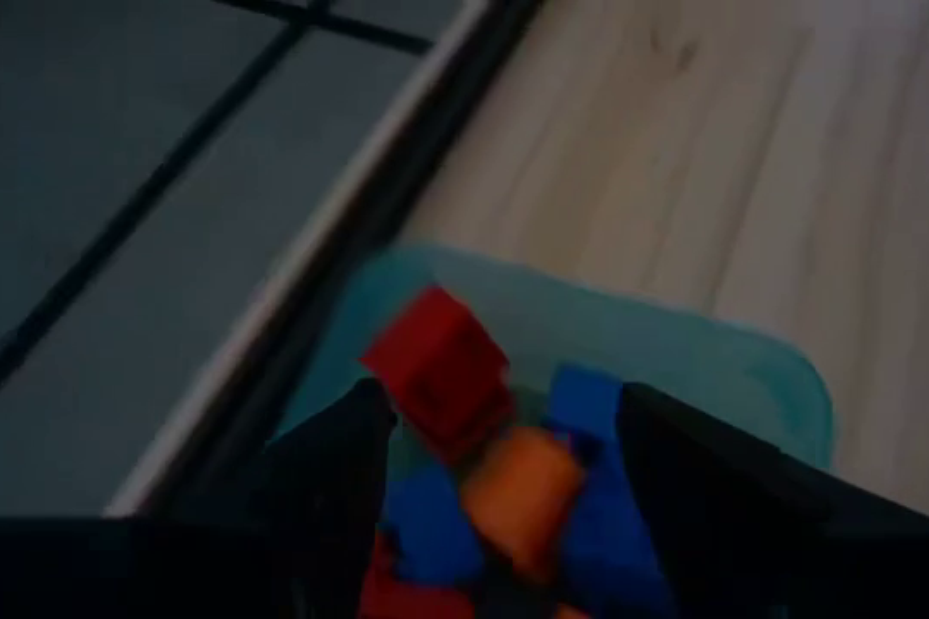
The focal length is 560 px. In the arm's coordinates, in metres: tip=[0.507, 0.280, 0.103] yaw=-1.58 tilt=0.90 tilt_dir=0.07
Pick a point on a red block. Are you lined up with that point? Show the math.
Red block: pixel (437, 361)
Where the gripper would land if lowered vertically: (515, 484)
Offset right in the picture ~ -0.019 m
Offset up in the picture ~ 0.026 m
Picture right, in the arm's axes = (cos(yaw), sin(yaw)) = (cos(-1.58), sin(-1.58)) = (-0.009, -1.000)
Picture up, in the arm's axes = (-sin(yaw), cos(yaw)) = (1.000, -0.009)
Move = offset right * picture right + offset up * picture up = -0.019 * (-0.009, -1.000) + 0.026 * (1.000, -0.009) = (0.026, 0.019) m
Goal = tip + move = (0.507, 0.280) + (0.026, 0.019) = (0.533, 0.299) m
Distance to move = sqrt(0.026**2 + 0.019**2) = 0.032 m
Lined up (within 0.02 m)? 0.032 >= 0.02, so no
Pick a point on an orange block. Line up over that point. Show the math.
Orange block: pixel (518, 490)
Where the gripper would land if lowered vertically: (515, 484)
Offset right in the picture ~ 0.001 m
Offset up in the picture ~ -0.002 m
Picture right, in the arm's axes = (cos(yaw), sin(yaw)) = (cos(-1.58), sin(-1.58)) = (-0.009, -1.000)
Picture up, in the arm's axes = (-sin(yaw), cos(yaw)) = (1.000, -0.009)
Move = offset right * picture right + offset up * picture up = 0.001 * (-0.009, -1.000) + (-0.002) * (1.000, -0.009) = (-0.002, -0.001) m
Goal = tip + move = (0.507, 0.280) + (-0.002, -0.001) = (0.505, 0.279) m
Distance to move = sqrt((-0.002)**2 + (-0.001)**2) = 0.002 m
Already lined up (within 0.02 m)? 0.002 < 0.02, so yes
